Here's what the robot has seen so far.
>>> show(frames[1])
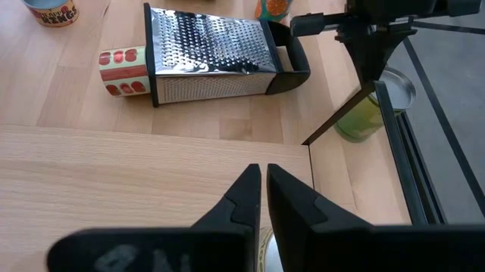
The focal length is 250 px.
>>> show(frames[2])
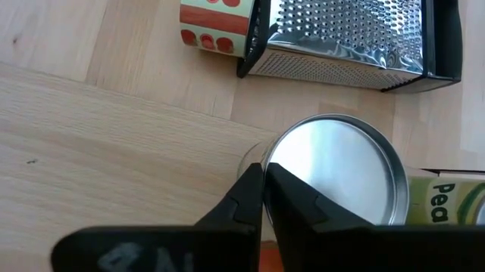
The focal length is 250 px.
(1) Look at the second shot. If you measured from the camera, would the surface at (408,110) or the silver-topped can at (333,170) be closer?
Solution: Between the silver-topped can at (333,170) and the surface at (408,110), the nearer to the camera turns out to be the silver-topped can at (333,170).
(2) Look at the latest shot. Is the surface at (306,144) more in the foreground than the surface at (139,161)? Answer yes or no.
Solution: yes
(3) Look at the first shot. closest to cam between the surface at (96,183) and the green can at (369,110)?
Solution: In the depth comparison of the surface at (96,183) and the green can at (369,110), the closer one is the surface at (96,183).
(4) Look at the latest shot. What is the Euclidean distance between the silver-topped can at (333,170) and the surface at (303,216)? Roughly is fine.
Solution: The surface at (303,216) lies at a distance from the silver-topped can at (333,170) of about 0.06 metres.
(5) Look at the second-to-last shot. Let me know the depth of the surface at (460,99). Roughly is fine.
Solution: The distance from the camera to the surface at (460,99) comes out to 1.72 metres.
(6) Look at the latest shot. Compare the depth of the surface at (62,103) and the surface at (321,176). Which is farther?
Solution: Measured from the camera, the farther of the surface at (62,103) and the surface at (321,176) is the surface at (62,103).
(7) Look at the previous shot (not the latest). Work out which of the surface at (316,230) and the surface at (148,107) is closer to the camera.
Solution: Of the surface at (316,230) and the surface at (148,107), the camera is closer to the surface at (316,230).
